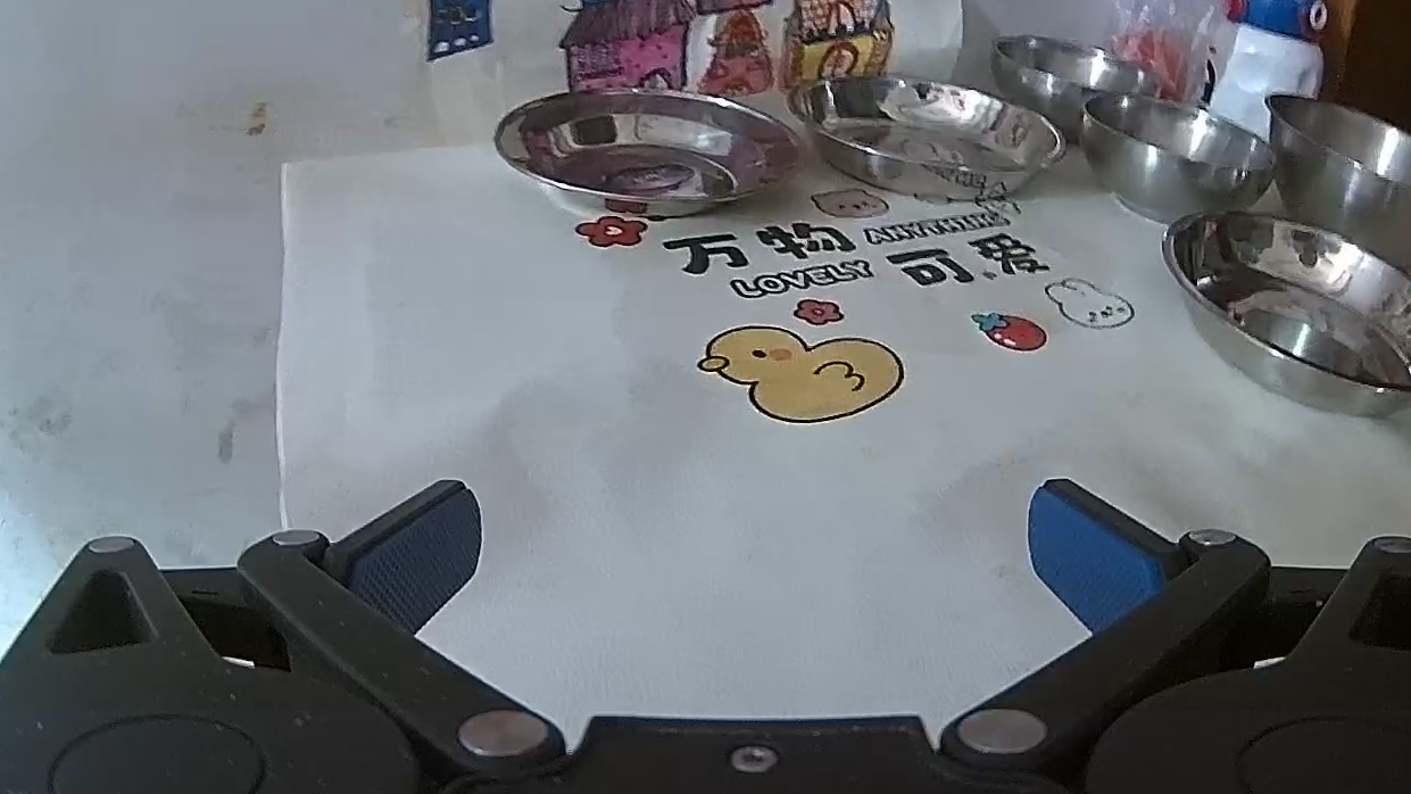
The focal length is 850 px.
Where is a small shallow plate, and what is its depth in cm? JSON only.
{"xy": [653, 154], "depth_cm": 47.3}
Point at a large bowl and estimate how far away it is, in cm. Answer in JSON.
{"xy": [1360, 180], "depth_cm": 39.3}
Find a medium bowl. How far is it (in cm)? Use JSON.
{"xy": [1026, 72], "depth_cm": 54.9}
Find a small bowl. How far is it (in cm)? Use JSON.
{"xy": [1171, 159], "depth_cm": 42.2}
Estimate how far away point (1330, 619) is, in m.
0.07
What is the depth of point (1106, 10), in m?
0.65
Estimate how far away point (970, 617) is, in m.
0.21
